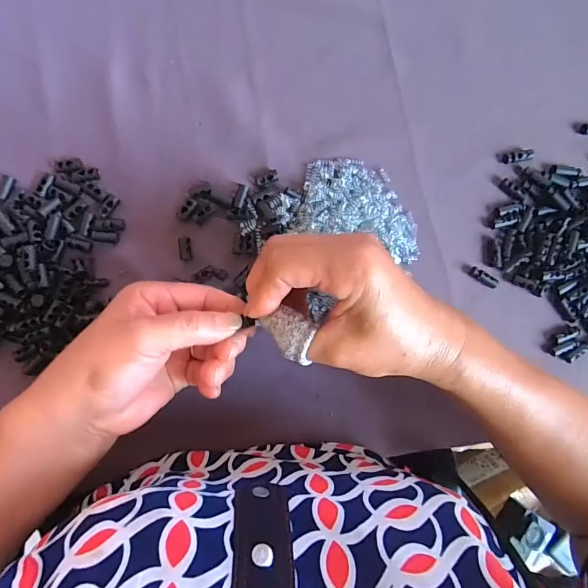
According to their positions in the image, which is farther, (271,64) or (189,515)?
(271,64)

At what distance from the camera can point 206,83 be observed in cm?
32.2

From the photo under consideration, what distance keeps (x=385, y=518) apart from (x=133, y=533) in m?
0.127

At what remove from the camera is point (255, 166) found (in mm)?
323

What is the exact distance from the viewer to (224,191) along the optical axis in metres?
0.318

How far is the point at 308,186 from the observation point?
0.321 metres

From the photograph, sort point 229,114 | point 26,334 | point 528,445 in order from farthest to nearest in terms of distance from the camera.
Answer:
1. point 229,114
2. point 26,334
3. point 528,445

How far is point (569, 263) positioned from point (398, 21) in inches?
9.83

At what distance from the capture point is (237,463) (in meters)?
0.278

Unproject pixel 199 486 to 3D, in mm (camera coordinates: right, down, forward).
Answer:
(-57, 116, 241)

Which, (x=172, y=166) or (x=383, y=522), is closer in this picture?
(x=383, y=522)

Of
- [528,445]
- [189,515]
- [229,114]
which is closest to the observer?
[189,515]

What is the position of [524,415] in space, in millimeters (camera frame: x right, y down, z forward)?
(137, 72, 239)

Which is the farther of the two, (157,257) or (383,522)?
(157,257)

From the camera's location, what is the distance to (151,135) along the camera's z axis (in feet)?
1.038

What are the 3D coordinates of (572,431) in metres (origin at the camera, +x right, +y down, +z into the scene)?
(0.170, 0.084, 0.245)

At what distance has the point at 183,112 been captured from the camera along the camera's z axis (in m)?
0.320

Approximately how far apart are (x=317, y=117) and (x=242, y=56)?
77mm

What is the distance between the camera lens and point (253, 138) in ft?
1.062

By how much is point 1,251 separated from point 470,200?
373 mm

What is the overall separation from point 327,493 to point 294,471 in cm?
3.4

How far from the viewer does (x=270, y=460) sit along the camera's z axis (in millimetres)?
275

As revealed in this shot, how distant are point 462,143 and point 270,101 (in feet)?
0.552
